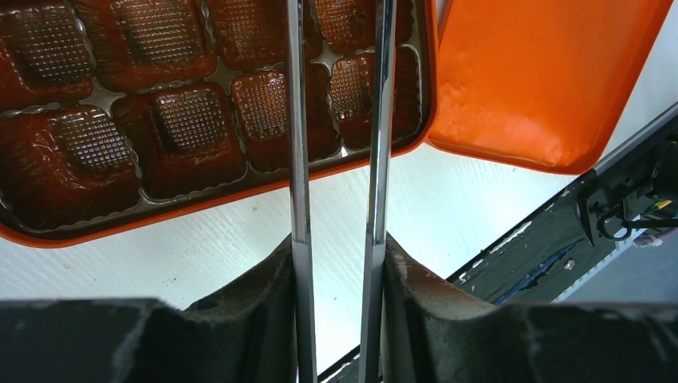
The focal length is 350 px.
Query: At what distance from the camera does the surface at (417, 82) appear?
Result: Approximately 16.3 cm.
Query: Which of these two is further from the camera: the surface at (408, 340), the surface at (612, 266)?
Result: The surface at (612, 266).
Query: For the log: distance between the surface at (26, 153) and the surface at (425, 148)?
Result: Approximately 20.8 cm.
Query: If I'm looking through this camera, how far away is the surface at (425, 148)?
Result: Approximately 23.8 cm.
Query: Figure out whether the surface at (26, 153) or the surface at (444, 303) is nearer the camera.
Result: The surface at (444, 303).
